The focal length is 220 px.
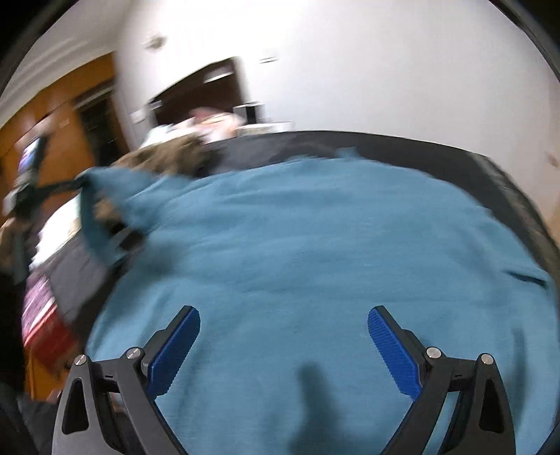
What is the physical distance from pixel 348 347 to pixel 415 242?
0.14 meters

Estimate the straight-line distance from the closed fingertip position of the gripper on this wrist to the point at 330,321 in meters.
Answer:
0.08

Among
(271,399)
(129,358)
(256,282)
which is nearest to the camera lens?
(129,358)

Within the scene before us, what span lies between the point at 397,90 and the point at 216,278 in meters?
0.98

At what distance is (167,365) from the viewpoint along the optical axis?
0.227 ft

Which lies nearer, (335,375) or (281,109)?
(335,375)

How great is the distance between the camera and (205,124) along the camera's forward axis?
127.5 centimetres

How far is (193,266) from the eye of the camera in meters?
0.26

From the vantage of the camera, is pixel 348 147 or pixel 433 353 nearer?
pixel 433 353

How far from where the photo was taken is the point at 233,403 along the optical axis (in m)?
0.14

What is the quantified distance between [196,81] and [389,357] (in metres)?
1.88

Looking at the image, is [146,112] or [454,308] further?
[146,112]

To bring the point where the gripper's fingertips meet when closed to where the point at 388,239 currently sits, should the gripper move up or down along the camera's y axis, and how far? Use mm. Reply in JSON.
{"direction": "up", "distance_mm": 41}

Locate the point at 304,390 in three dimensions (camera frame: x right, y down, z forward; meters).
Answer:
(0.016, 0.116, 0.143)

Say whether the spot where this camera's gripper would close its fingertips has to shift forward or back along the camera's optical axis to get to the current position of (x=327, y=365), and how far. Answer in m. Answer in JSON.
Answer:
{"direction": "forward", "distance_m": 0.026}

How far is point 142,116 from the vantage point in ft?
6.64

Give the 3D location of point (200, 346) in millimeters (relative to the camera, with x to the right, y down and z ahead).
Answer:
(-82, 99, 182)

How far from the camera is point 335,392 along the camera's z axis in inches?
5.40

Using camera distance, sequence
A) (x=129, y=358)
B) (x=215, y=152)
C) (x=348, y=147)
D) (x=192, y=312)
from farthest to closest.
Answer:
1. (x=215, y=152)
2. (x=348, y=147)
3. (x=192, y=312)
4. (x=129, y=358)

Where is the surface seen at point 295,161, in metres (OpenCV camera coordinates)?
(0.022, -0.161, 0.401)

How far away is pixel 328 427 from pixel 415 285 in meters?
0.16

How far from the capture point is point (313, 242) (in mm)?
255

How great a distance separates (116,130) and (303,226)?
14.504ft

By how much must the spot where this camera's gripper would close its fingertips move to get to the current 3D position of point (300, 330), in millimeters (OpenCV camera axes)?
(13, 41, 54)

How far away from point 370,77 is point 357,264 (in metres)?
0.93

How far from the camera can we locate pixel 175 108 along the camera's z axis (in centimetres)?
158.3

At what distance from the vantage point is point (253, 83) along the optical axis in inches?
40.22
